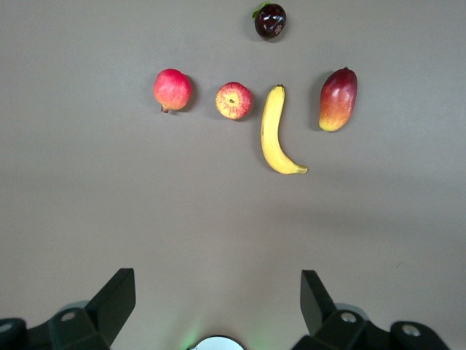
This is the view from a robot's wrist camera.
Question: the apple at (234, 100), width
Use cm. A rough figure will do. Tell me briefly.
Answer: Edge to edge, the apple at (234, 100) spans 7 centimetres.

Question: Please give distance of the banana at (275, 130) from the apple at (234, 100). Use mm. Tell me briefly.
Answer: The banana at (275, 130) and the apple at (234, 100) are 106 millimetres apart.

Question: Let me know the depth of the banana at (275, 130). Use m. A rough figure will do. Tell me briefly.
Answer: The banana at (275, 130) appears at a camera distance of 0.58 metres.

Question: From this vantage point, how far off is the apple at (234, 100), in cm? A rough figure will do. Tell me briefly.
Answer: The z-distance from the camera to the apple at (234, 100) is 55 centimetres.

